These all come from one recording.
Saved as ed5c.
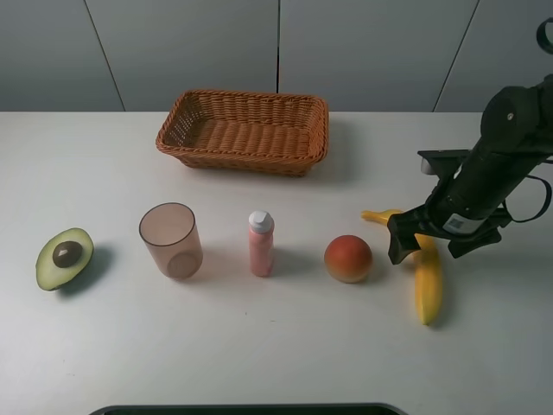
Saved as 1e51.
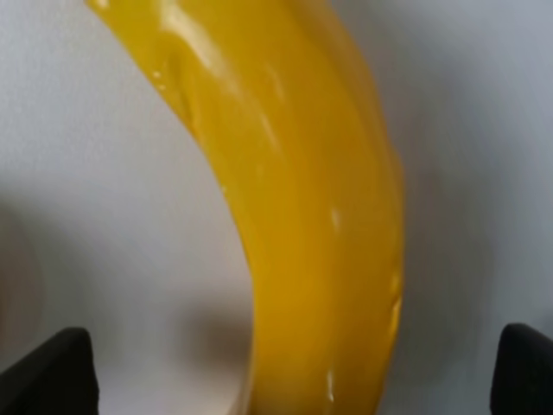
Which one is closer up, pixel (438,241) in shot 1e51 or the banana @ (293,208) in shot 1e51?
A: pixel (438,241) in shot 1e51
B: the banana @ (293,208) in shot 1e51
B

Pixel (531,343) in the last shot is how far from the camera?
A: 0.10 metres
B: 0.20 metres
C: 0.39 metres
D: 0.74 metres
A

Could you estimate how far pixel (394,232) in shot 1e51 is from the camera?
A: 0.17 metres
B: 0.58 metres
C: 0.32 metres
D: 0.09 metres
D

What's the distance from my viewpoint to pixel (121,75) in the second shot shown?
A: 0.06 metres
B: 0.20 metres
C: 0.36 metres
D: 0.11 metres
D

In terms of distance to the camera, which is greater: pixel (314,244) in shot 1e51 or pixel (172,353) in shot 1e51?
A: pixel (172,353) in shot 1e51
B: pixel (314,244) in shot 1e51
A

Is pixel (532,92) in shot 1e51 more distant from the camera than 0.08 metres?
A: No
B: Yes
B

